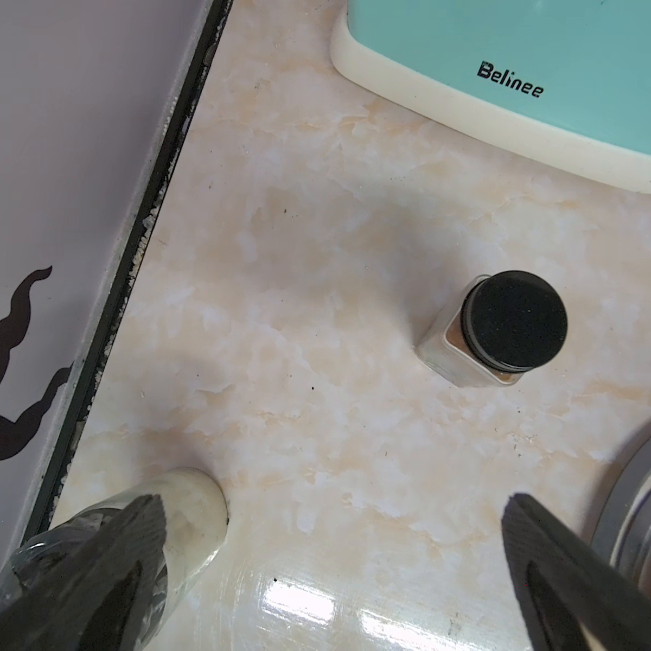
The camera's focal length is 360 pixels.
axial distance tip to the mint-green toaster (millimetres): 183
Euclidean distance to the small dark-lidded spice jar from fingertips (millimetres): 105
the mint-green toaster left or right of hand: right
required vertical end effector shift to the mint-green toaster, wrist frame (millimetres; count down as positive): -102
